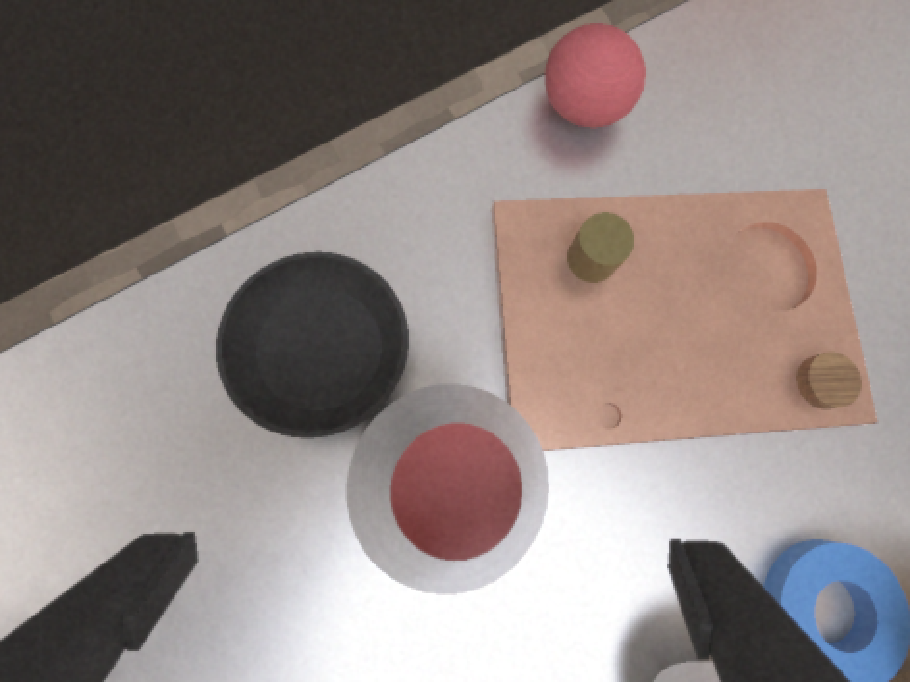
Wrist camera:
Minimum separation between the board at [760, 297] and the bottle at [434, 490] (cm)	0.6
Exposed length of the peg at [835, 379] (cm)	1.2
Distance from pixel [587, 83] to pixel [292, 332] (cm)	20.1
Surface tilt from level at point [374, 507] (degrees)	65
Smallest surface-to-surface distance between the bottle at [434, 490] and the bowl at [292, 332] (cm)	1.4
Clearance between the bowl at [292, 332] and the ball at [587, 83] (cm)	13.7
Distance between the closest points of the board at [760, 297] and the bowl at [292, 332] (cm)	5.0
